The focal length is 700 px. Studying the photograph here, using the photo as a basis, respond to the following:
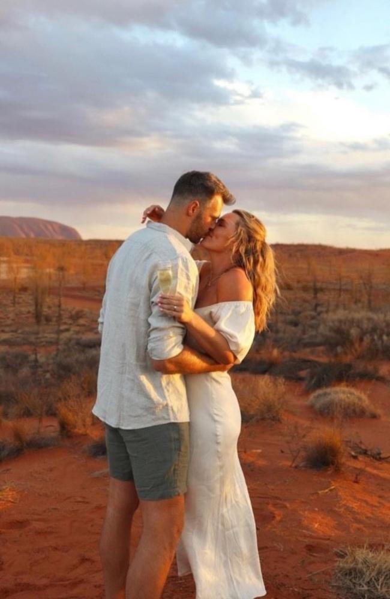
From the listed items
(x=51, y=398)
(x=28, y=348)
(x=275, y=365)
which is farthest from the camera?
(x=28, y=348)

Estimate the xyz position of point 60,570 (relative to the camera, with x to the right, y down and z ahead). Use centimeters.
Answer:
(-88, 178, 456)

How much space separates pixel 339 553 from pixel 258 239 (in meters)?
2.60

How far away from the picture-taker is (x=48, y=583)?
4344 millimetres

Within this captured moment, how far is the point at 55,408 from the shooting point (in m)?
9.29

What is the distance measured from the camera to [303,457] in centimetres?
700

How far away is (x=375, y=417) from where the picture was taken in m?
9.49

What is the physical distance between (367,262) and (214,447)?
2172 inches

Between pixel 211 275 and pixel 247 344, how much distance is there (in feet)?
1.36

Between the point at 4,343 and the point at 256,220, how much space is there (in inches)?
595

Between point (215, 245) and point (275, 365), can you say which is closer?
point (215, 245)

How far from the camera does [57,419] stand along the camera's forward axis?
28.5ft

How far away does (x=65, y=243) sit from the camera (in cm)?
5769

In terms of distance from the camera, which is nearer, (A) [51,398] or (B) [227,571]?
(B) [227,571]

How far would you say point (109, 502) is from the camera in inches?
126

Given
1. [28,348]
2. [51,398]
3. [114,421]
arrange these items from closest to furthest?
1. [114,421]
2. [51,398]
3. [28,348]

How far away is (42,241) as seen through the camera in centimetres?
6762

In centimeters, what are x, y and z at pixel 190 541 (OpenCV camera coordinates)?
(-2, 112, 324)

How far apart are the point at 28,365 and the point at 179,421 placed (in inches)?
433

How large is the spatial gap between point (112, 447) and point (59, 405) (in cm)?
548

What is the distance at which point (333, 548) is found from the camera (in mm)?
4848

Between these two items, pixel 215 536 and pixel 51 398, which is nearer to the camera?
pixel 215 536

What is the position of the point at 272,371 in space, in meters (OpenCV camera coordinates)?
(1.41, 1.30, 12.65)
